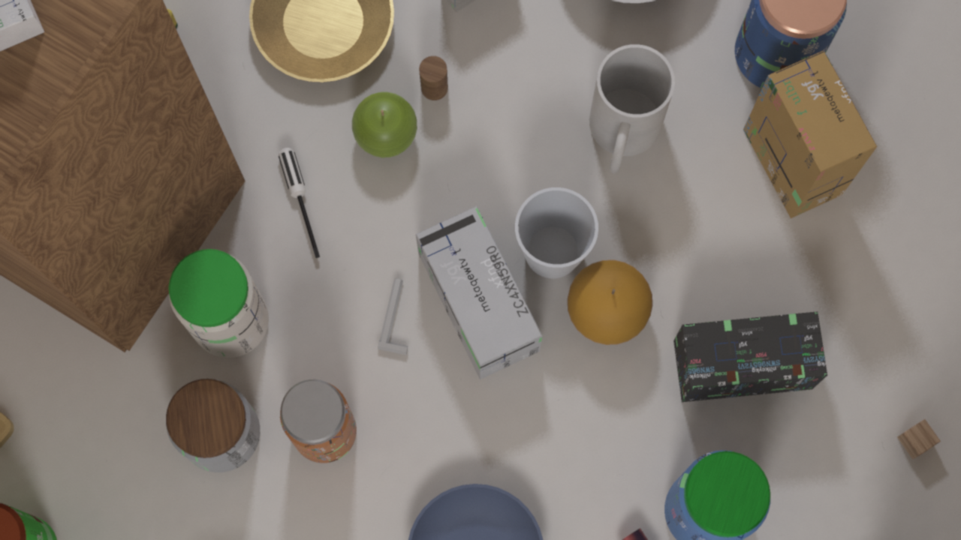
distance camera the jar seen at column 218, row 303
Use centimeters. -> ~146cm
Checking: how far is the point at column 441, row 310 from the mug seen at column 631, row 92 (centimeters)? -> ~29cm
I want to know how far the mug seen at column 631, row 92 is from the camera. Use centimeters. -> ~166cm
